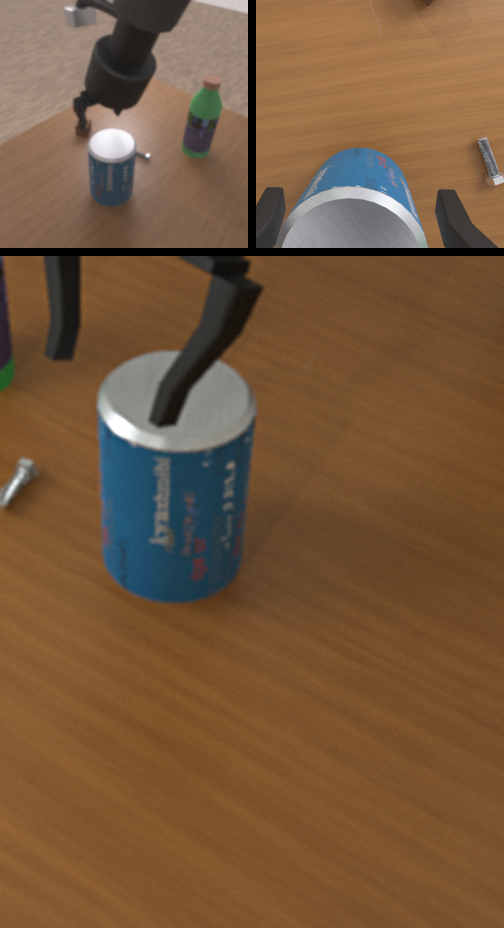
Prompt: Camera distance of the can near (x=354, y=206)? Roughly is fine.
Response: ~15 cm

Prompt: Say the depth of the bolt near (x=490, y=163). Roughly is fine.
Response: ~26 cm

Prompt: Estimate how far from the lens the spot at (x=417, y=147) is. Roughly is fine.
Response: ~26 cm

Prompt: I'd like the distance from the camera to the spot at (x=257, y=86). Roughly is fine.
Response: ~26 cm

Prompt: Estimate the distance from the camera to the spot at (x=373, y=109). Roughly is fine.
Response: ~26 cm

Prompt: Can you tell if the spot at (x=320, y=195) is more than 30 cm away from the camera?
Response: No

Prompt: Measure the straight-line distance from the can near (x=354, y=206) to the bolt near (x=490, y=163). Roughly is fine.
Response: ~14 cm

